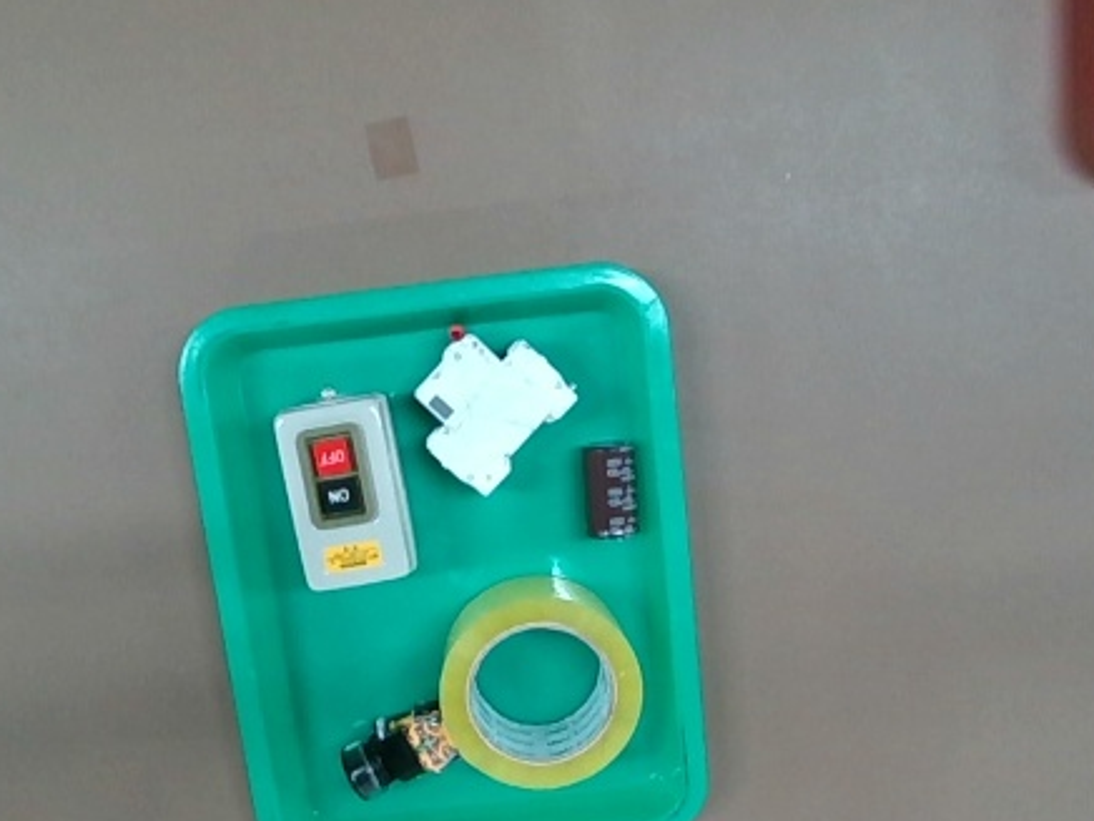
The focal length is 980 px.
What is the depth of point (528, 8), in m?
0.507
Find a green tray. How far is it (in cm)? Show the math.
Location: (252, 387)
Edge pixels: (216, 600), (687, 546)
Span in the image = √((687 - 216)² + (600 - 546)²) = 474 px
Real span ≈ 26.4 cm
Distance from the camera = focal length × real span / span in the image = 980 × 26.4 / 474 = 54.6 cm
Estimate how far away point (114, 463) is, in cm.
55.3
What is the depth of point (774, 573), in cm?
56.9
